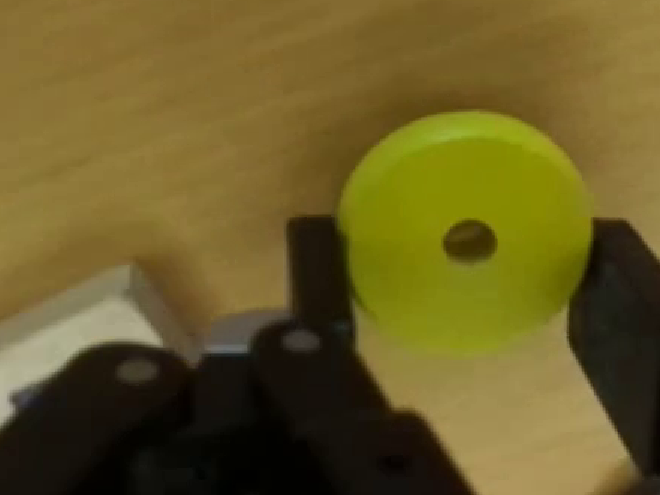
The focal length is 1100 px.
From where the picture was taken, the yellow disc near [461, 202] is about 15.3 cm away.
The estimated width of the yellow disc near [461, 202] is 3.5 cm.
